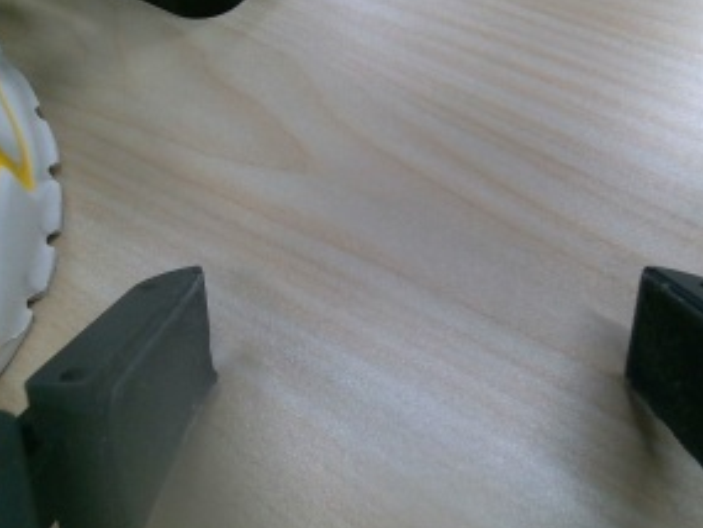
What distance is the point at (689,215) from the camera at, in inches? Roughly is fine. Roughly 5 inches from the viewpoint.
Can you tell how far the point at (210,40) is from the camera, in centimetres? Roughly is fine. Its depth is about 15 centimetres.
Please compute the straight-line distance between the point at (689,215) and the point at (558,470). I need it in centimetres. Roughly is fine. About 7 centimetres.
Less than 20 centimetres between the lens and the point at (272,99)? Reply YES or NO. YES
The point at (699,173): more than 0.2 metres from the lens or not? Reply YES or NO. NO
